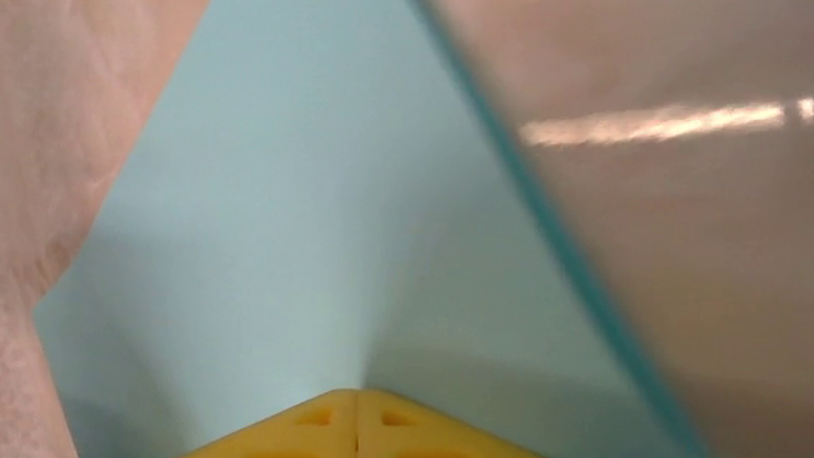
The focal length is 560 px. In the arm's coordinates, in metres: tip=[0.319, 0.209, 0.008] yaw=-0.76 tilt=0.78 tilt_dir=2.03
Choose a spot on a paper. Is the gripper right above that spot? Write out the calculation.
Paper: pixel (330, 216)
Where the gripper would land: (370, 412)
Offset right in the image ≈ -0.008 m
Offset up in the image ≈ 0.033 m
Image right, in the arm's axes = (cos(yaw), sin(yaw)) = (cos(-0.76), sin(-0.76)) = (0.725, -0.689)
Image up, in the arm's axes = (-sin(yaw), cos(yaw)) = (0.689, 0.725)
Move = offset right × image right + offset up × image up = -0.008 × (0.725, -0.689) + 0.033 × (0.689, 0.725) = (0.017, 0.029) m
Target = tip + move = (0.319, 0.209) + (0.017, 0.029) = (0.336, 0.238) m
Distance to move = √(0.017² + 0.029²) = 0.034 m
Lined up (within 0.02 m)? 0.034 ≥ 0.02, so no
